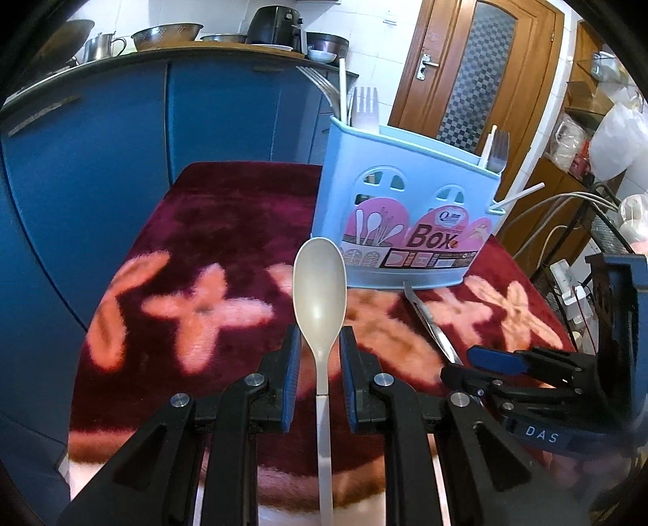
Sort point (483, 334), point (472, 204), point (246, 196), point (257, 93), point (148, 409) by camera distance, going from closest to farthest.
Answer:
point (148, 409) → point (472, 204) → point (483, 334) → point (246, 196) → point (257, 93)

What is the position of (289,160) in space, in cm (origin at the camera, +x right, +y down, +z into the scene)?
(-15.6, -51.0, 106.9)

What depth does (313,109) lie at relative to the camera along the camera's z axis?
1015 millimetres

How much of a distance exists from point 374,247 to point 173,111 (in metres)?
0.550

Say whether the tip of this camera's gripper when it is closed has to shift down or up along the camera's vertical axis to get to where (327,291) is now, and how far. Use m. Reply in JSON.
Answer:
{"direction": "up", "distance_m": 0.023}

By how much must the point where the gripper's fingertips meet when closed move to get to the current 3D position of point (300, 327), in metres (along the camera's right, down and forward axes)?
(-0.011, -0.006, -0.011)

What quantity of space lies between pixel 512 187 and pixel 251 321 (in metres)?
1.699

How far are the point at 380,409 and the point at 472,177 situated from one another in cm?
18.3

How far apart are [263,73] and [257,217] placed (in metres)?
0.646

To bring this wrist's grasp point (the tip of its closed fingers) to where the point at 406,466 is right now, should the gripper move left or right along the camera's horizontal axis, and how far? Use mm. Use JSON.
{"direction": "right", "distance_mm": 21}

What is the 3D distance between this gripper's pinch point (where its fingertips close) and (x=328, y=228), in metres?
0.095

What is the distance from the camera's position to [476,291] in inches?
10.61

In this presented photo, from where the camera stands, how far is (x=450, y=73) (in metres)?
0.954

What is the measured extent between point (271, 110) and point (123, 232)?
64.1cm

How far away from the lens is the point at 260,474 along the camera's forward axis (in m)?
0.102

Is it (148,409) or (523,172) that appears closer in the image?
(148,409)

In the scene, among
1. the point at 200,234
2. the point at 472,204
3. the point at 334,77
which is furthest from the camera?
the point at 334,77

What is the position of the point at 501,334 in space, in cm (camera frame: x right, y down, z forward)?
(19.5, 7.1, 21.5)

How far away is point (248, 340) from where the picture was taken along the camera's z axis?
0.168 m

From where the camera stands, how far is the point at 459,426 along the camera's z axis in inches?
2.08

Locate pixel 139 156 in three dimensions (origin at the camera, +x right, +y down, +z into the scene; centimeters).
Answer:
(-39.8, -24.5, 38.5)

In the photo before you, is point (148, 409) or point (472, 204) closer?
point (148, 409)

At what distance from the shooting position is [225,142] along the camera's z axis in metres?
0.632

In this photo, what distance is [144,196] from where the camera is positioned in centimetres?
45.2

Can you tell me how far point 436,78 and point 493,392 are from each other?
159.0cm

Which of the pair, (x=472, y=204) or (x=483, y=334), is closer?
(x=472, y=204)

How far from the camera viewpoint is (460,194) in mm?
176
